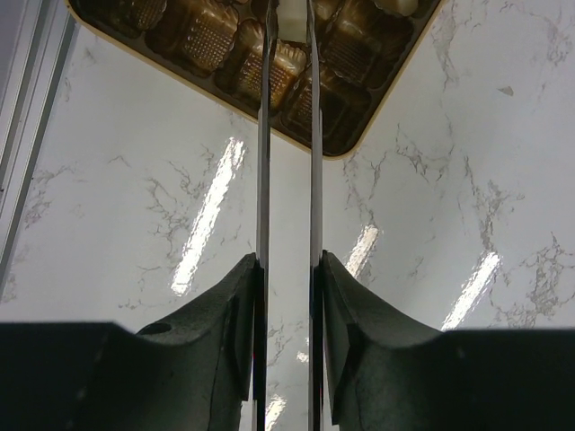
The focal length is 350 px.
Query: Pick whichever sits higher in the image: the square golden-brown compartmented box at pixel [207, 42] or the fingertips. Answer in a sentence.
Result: In the image, the square golden-brown compartmented box at pixel [207, 42] appears higher than the fingertips.
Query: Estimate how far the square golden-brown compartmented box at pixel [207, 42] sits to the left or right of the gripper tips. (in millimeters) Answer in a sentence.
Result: The off-center distance of the square golden-brown compartmented box at pixel [207, 42] from the gripper centerline is 55 mm left.
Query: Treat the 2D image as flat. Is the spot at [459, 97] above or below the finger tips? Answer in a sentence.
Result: The spot at [459, 97] appears above the finger tips in the 2D image.
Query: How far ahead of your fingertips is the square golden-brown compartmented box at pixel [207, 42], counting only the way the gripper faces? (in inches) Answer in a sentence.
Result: Projected onto the approach axis, the distance from the fingertips to the square golden-brown compartmented box at pixel [207, 42] comes to 6.2 in.
